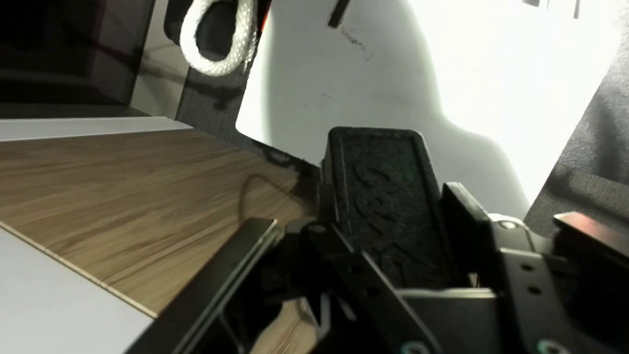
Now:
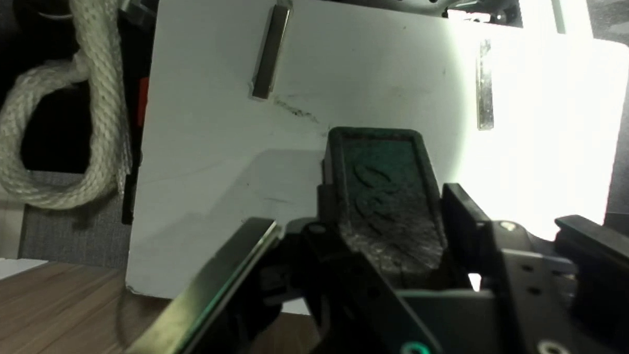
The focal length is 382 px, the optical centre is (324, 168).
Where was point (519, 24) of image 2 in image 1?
[537, 3]
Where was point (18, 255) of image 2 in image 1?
[175, 118]
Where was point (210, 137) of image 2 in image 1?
[298, 47]
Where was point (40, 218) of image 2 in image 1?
[193, 93]
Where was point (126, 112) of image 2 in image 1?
[256, 21]
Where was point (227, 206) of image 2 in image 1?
[299, 93]
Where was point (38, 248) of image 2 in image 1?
[188, 115]
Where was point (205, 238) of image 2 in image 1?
[283, 109]
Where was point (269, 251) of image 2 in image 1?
on the gripper
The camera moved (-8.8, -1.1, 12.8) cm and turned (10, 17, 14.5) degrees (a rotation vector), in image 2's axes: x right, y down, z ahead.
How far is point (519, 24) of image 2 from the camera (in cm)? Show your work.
Same point in image 1: (537, 3)
Lens distortion: small
With the camera's turn undone = (537, 3) rotated by (-10, -17, -14.5) degrees = (367, 61)
Disparity in x = 367 - 519 = -152 px
Pixels from centre = 367 - 324 = 43 px
Depth = (focal length * move right - pixels from centre * move ahead) / disparity = (382 * (-8.8) - 43 * 12.8) / (-152) = (-3361.6 - 550.4) / (-152) = -3912 / (-152) = 25.7 cm
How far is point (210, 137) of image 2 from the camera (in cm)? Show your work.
Same point in image 1: (298, 47)
Lens distortion: small
With the camera's turn undone = (298, 47) rotated by (-10, -17, -14.5) degrees = (159, 136)
Disparity in x = 159 - 210 = -51 px
Pixels from centre = 159 - 324 = -165 px
Depth = (focal length * move right - pixels from centre * move ahead) / disparity = (382 * (-8.8) - (-165) * 12.8) / (-51) = (-3361.6 - (-2112)) / (-51) = -1249.6 / (-51) = 24.5 cm
